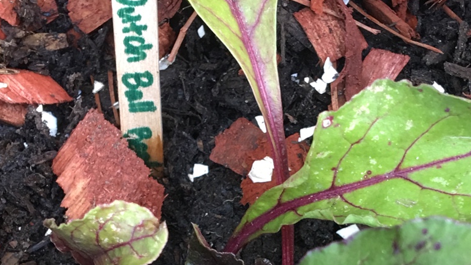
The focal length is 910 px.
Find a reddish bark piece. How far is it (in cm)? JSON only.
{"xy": [102, 170], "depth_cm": 22.6}
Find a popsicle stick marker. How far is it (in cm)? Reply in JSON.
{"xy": [138, 62], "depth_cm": 23.4}
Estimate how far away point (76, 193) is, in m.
0.23
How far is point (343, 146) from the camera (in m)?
0.21
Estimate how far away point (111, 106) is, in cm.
24.2
